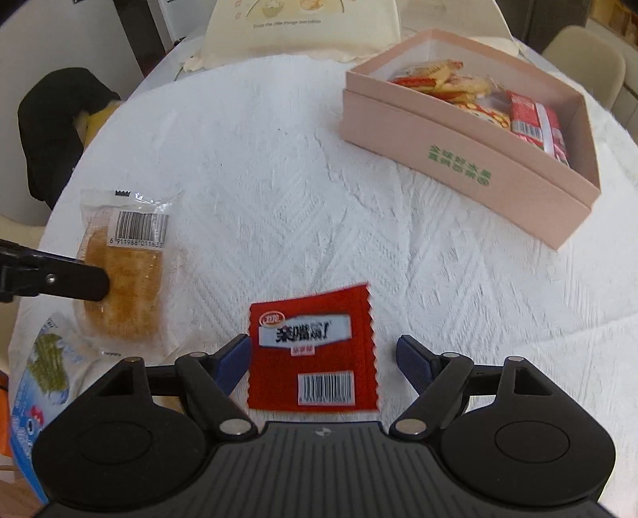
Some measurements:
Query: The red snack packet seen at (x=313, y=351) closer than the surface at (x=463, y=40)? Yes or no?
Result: Yes.
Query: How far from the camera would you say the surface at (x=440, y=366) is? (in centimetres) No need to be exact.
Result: Roughly 9 centimetres.
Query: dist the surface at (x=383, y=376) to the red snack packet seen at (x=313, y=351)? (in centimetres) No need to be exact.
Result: Roughly 4 centimetres.
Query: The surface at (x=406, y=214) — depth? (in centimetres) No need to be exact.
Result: Roughly 20 centimetres.
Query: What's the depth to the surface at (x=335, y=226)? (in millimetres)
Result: Roughly 199 millimetres.
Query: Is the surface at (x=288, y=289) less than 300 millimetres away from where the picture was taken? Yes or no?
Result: Yes.
